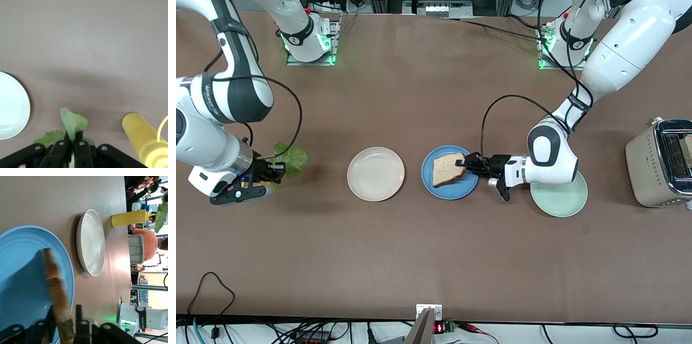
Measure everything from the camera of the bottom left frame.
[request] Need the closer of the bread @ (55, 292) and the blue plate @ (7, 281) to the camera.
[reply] The nearer one is the bread.
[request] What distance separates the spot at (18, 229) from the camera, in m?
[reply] I'd say 0.172 m.
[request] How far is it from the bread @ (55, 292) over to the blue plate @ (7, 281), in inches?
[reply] Somewhere around 3.0 in.
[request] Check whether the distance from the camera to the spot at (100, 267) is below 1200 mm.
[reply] Yes.
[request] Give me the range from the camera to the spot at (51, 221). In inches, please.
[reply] The spot at (51, 221) sits about 10.8 in away.
